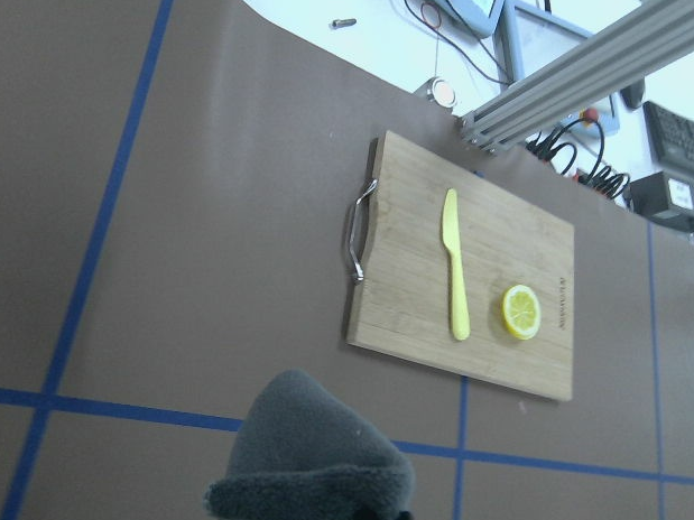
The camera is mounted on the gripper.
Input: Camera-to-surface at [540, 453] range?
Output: 61.9 centimeters
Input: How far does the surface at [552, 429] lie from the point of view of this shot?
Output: 63.9 centimeters
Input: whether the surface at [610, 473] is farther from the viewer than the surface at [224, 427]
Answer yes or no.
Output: yes
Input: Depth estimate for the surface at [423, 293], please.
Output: 55.5 centimeters
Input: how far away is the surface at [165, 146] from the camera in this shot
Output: 45.6 centimeters
